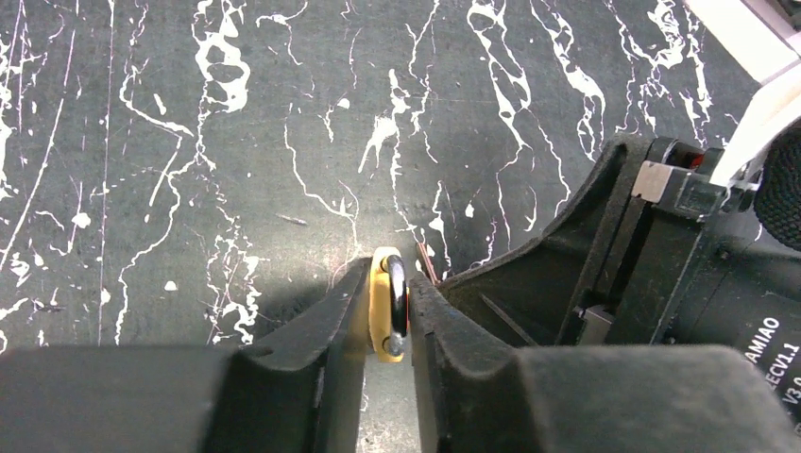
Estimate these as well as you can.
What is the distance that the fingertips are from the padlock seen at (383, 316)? Around 2.0 cm to the padlock seen at (383, 316).
